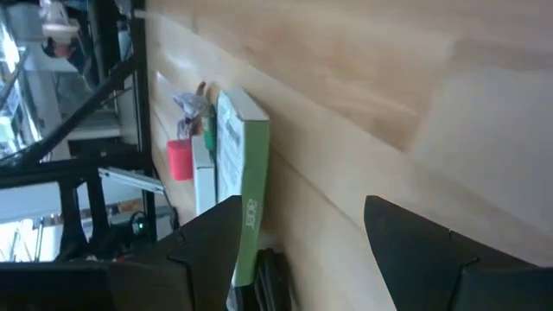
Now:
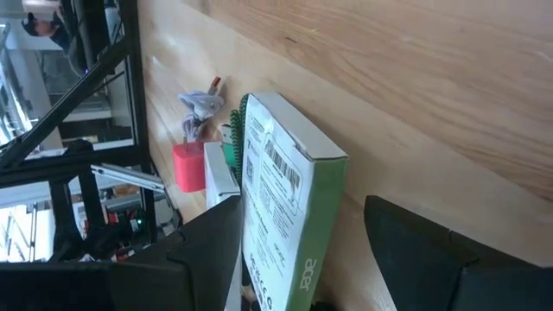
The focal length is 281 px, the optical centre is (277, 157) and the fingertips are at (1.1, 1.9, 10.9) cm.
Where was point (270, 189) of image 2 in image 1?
[228, 155]
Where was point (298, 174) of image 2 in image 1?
[239, 134]
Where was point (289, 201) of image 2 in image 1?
[236, 157]
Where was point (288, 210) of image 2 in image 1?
[236, 164]
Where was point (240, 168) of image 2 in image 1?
[215, 149]
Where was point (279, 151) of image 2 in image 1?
[231, 124]
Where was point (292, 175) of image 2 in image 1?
[236, 137]
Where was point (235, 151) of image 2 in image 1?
[211, 136]
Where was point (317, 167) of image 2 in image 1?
[247, 125]
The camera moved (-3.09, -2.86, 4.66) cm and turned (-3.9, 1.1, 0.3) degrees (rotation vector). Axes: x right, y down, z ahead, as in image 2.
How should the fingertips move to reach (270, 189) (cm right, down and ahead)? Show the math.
In image 1: (228, 155)
Lens distortion: small
With the camera's turn undone = (228, 155) rotated by (3.9, -1.1, -0.3) degrees = (222, 136)
Parallax in y = 136 - 189 = -53 px
Pixels from centre = 136 - 157 = -21 px
Depth = (focal length * move down - pixels from centre * move ahead) / parallax = (281 * (-2.86) - (-21) * 4.66) / (-53) = (-803.66 - (-97.86)) / (-53) = -705.8 / (-53) = 13.3 cm
Right of the camera = (x - centre x) * depth / focal length = (270 - 277) * 13.3 / 281 = -0.3 cm
Down from the camera = (y - centre y) * depth / focal length = (189 - 157) * 13.3 / 281 = 1.5 cm
From the fingertips = (right, down, depth) - fingertips = (-0.3, 1.5, 13.3) - (1.1, 1.9, 10.9) = (-1.4, -0.4, 2.4) cm
Would closing now pinch that exact spot? no
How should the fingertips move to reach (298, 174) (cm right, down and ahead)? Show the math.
In image 1: (239, 134)
Lens distortion: small
With the camera's turn undone = (239, 134) rotated by (3.9, -1.1, -0.3) degrees = (233, 115)
Parallax in x = 233 - 298 = -65 px
Pixels from centre = 233 - 277 = -44 px
Depth = (focal length * move right - pixels from centre * move ahead) / parallax = (281 * (-3.09) - (-44) * 4.66) / (-65) = (-868.29 - (-205.04)) / (-65) = -663.25 / (-65) = 10.2 cm
Right of the camera = (x - centre x) * depth / focal length = (298 - 277) * 10.2 / 281 = 0.8 cm
Down from the camera = (y - centre y) * depth / focal length = (174 - 157) * 10.2 / 281 = 0.6 cm
From the fingertips = (right, down, depth) - fingertips = (0.8, 0.6, 10.2) - (1.1, 1.9, 10.9) = (-0.3, -1.3, -0.7) cm
Would closing now pinch that exact spot? maybe
